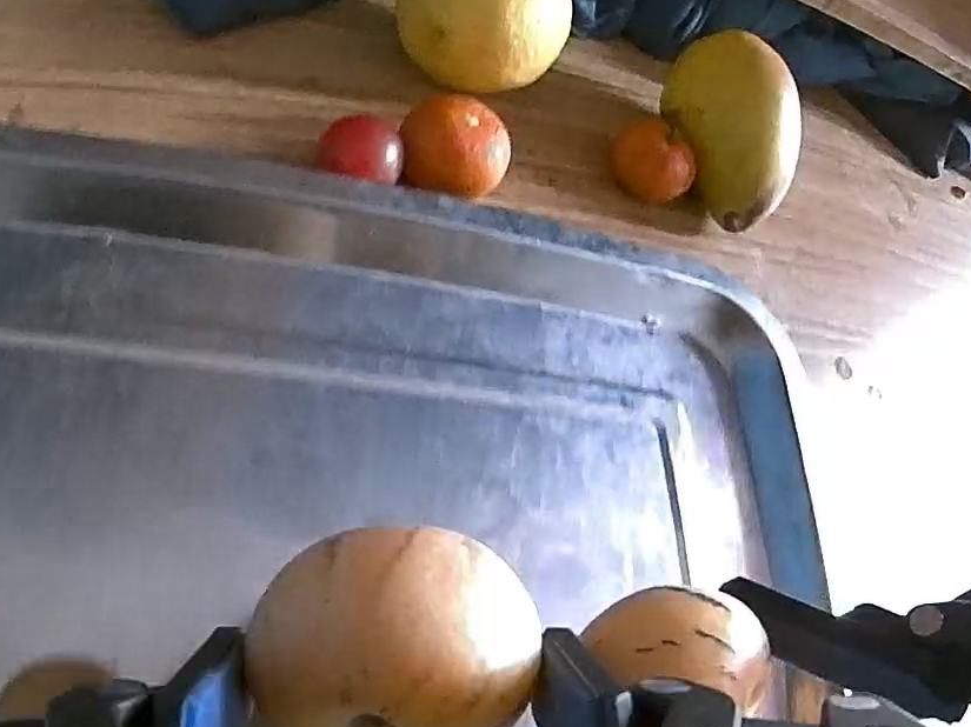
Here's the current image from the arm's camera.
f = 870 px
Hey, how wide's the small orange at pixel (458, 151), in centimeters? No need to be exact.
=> That'd be about 3 cm.
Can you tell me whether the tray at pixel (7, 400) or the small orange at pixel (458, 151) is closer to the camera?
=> It looks like the tray is nearer.
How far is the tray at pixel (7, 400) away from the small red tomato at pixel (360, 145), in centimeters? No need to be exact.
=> Just about 11 cm.
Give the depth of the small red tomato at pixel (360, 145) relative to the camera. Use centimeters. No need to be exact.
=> Around 23 cm.
